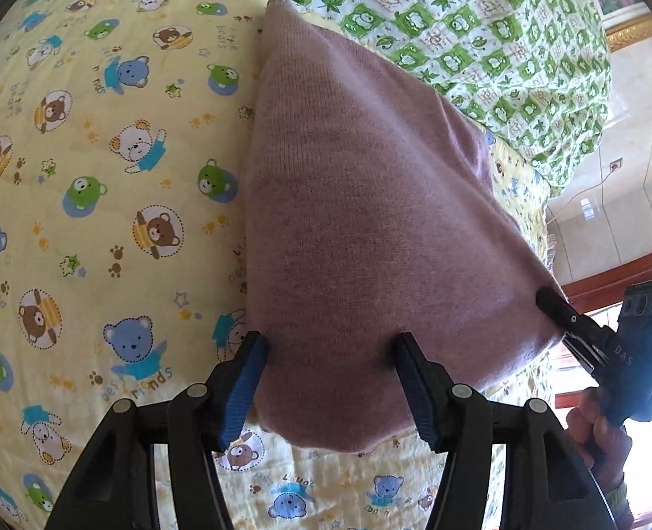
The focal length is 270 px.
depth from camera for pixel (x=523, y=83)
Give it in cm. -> around 24.1 cm
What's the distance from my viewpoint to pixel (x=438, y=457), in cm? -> around 19.3 cm
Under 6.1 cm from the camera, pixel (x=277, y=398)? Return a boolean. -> false
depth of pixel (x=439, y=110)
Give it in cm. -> around 18.9 cm
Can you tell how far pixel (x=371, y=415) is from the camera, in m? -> around 0.109 m
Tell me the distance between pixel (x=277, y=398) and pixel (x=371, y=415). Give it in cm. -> around 4.3 cm
